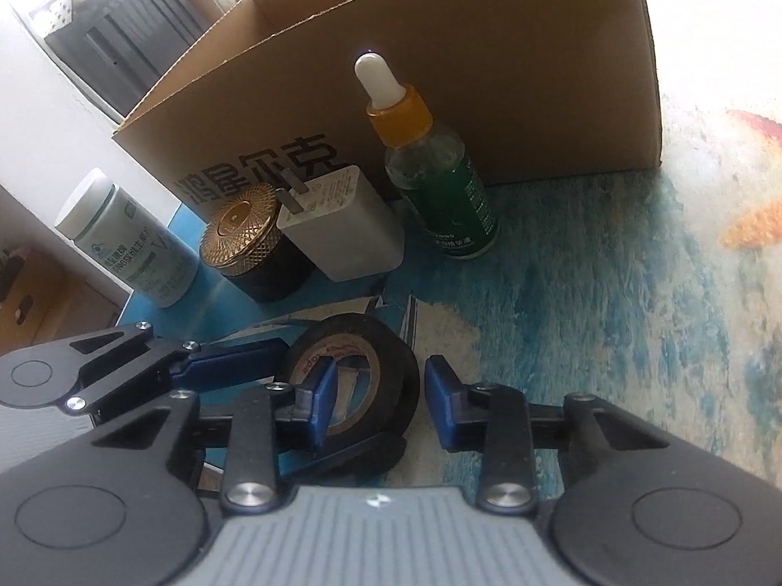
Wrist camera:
Side to side, the width of the dropper bottle at pixel (430, 169) is about 3.0 cm.
The dropper bottle at pixel (430, 169) lies at roughly 16.0 cm from the camera.
By my estimate, the black tape roll at pixel (388, 407) is 14.5 cm from the camera.
